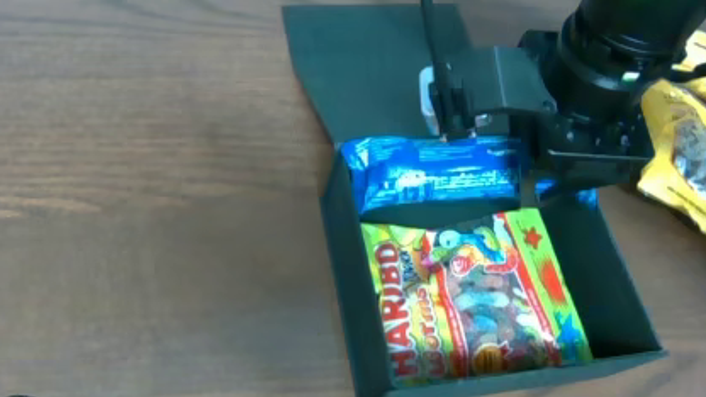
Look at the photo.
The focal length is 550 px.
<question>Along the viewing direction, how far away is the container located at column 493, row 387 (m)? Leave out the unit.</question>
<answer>0.392</answer>
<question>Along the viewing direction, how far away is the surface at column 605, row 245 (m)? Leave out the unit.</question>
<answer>0.446</answer>
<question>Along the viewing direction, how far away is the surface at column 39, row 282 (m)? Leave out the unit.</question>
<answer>0.392</answer>
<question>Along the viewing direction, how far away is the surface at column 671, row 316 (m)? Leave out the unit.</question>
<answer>0.491</answer>
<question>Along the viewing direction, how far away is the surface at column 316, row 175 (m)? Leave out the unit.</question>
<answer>0.491</answer>
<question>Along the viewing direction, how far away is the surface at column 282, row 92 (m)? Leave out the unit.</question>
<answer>0.531</answer>
